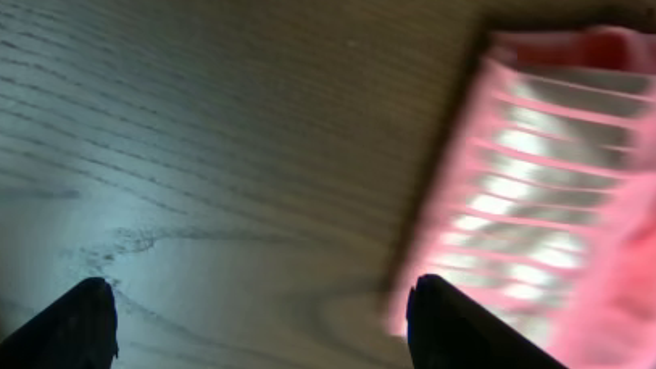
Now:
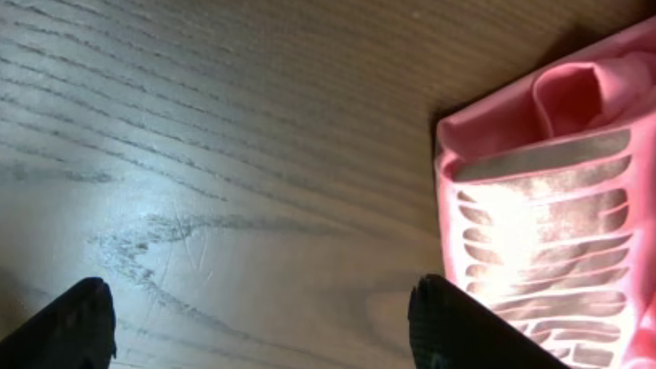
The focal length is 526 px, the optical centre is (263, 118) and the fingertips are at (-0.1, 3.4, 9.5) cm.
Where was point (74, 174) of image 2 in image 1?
[45, 192]
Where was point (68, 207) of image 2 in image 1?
[39, 222]
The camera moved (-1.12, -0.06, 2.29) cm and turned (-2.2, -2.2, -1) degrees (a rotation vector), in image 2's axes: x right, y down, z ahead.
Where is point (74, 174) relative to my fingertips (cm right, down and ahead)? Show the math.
Match in image 1: (45, 192)
Lens distortion: small
Corrected for the turn = (45, 192) rotated by (2.2, 2.2, 1) degrees = (68, 167)
Parallax in y = 167 − 174 = -7 px, too small to triangulate
Estimated depth ≈ 20.1 cm
Right of the camera = (x − centre x) × depth ÷ focal length = (74 − 263) × 20.1 ÷ 526 = -7.2 cm
Down from the camera = (y − centre y) × depth ÷ focal length = (174 − 118) × 20.1 ÷ 526 = 2.1 cm
From the fingertips = (right, down, depth) − fingertips = (-7.2, 2.1, 20.1) − (-0.1, 3.4, 9.5) = (-7.1, -1.3, 10.6) cm
Between the fingers? no
